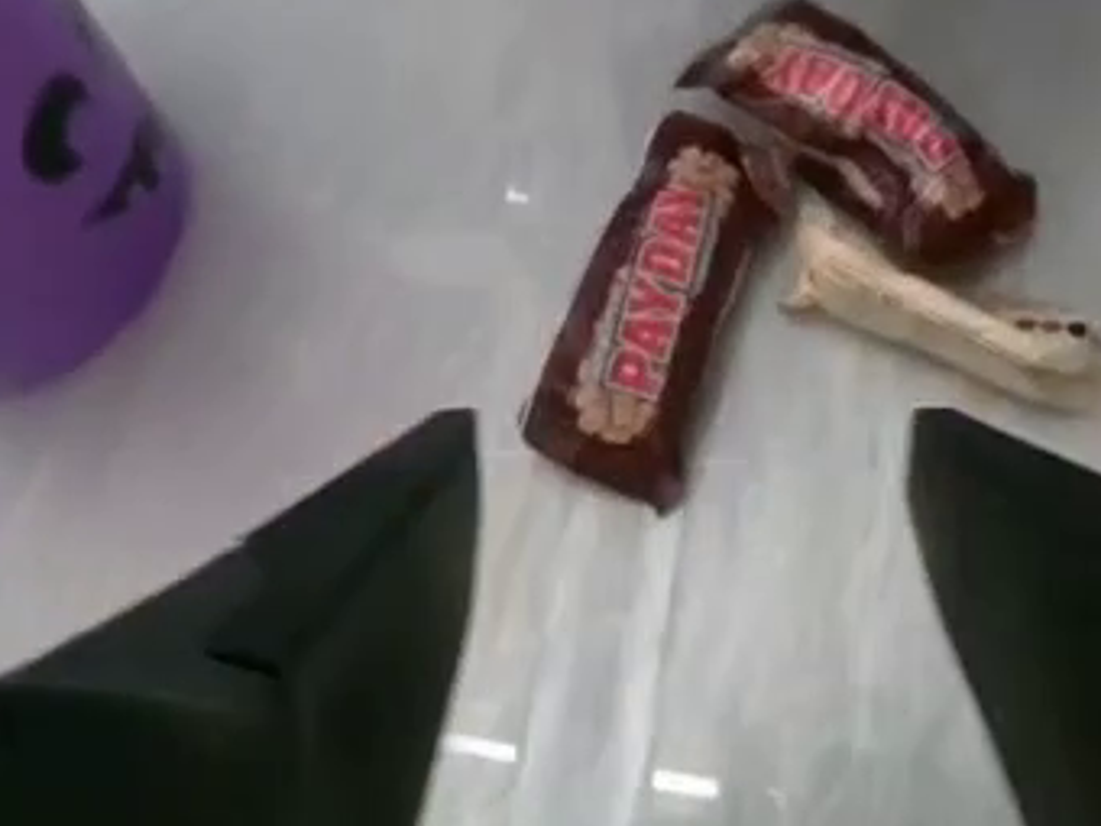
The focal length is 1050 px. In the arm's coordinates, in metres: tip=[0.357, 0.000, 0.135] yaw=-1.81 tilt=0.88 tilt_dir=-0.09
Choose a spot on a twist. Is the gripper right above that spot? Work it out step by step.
Twist: at (943, 322)
Spot straight below the gripper: (760, 688)
Gap right in the picture ~ 0.047 m
Gap up in the picture ~ 0.072 m
Picture right, in the arm's axes = (cos(yaw), sin(yaw)) = (cos(-1.81), sin(-1.81)) = (-0.237, -0.972)
Picture up, in the arm's axes = (-sin(yaw), cos(yaw)) = (0.972, -0.237)
Move = gap right * picture right + gap up * picture up = 0.047 * (-0.237, -0.972) + 0.072 * (0.972, -0.237) = (0.059, -0.063) m
Target = tip + move = (0.357, 0.000) + (0.059, -0.063) = (0.416, -0.063) m
Distance to move = sqrt(0.059**2 + (-0.063)**2) = 0.086 m
Lined up (within 0.02 m)? 0.086 >= 0.02, so no
